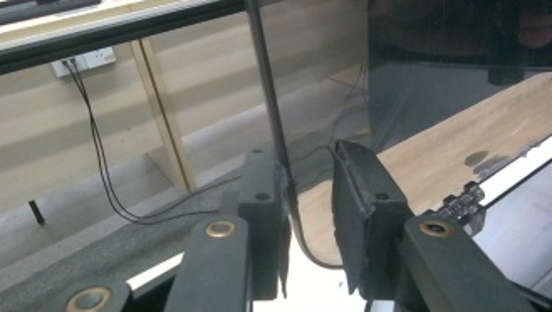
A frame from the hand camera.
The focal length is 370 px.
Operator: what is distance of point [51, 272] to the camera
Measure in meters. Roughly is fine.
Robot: about 1.21 meters
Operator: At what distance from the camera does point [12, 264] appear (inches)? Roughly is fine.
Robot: about 50 inches
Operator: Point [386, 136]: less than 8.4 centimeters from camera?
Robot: no
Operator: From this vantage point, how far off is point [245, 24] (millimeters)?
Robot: about 1327 millimeters
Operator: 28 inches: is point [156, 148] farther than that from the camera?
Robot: yes
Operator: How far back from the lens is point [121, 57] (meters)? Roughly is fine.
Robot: about 1.13 meters
